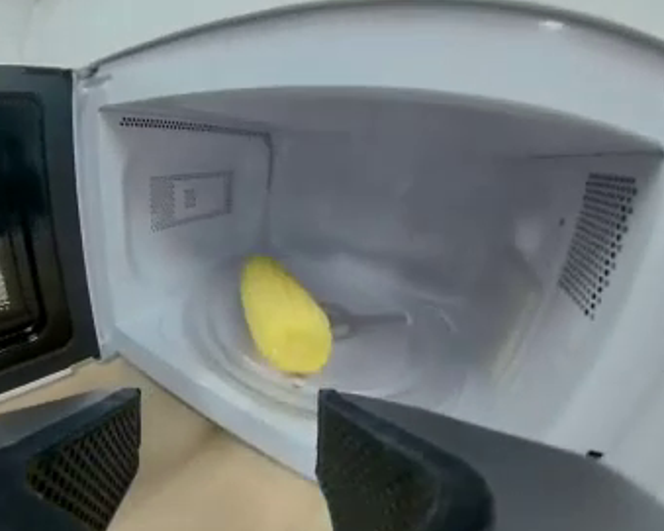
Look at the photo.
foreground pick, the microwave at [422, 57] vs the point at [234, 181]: the microwave at [422, 57]
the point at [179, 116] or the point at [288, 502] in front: the point at [288, 502]
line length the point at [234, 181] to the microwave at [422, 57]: 11.3in
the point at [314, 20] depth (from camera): 3.6in
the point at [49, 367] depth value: 6.3in
